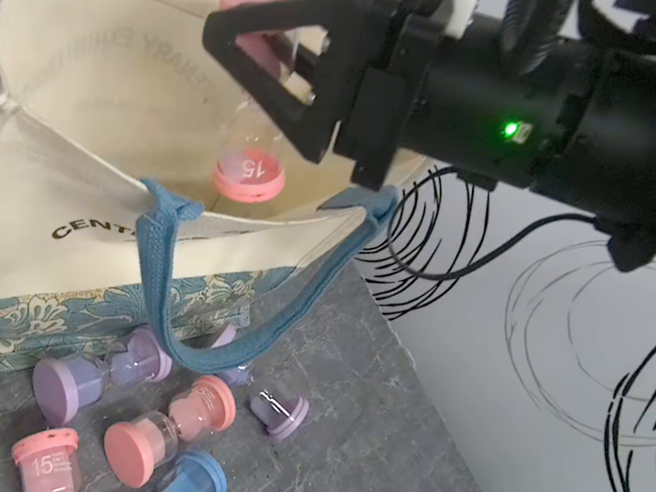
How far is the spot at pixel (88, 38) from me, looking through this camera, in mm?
326mm

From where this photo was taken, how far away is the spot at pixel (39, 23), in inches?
11.2in

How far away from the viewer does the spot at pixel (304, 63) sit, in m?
0.280m

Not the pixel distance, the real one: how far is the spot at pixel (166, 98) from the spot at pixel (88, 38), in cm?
8.6cm

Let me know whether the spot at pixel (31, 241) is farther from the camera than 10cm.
yep

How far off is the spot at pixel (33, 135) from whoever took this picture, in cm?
18.5cm

